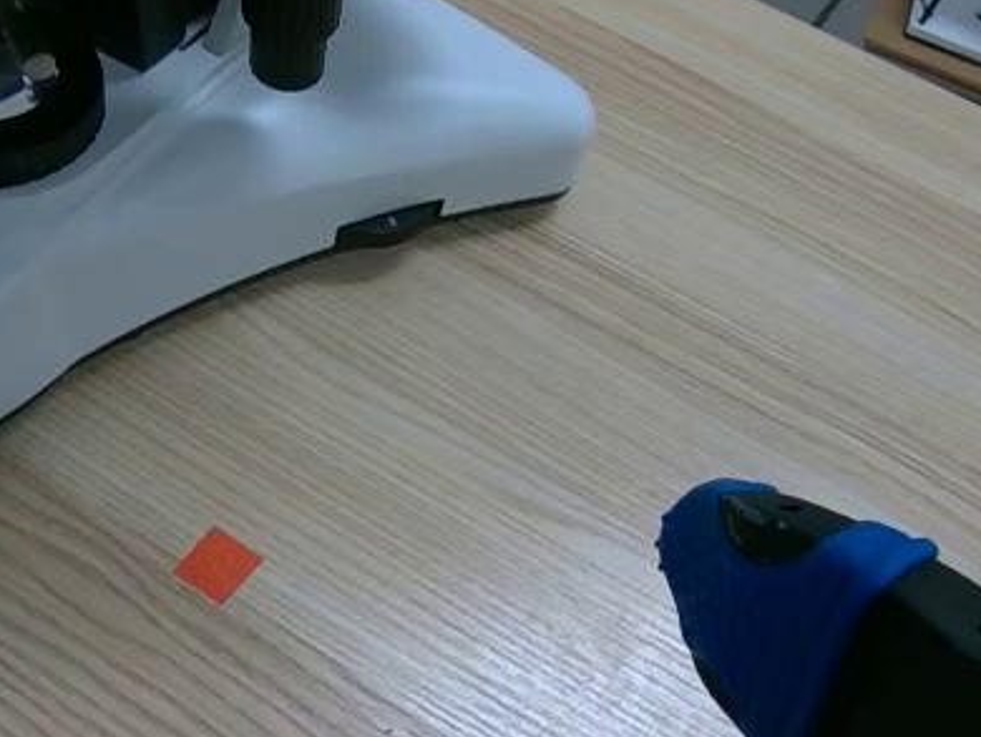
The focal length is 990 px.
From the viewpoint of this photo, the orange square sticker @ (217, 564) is 29.9 centimetres away.
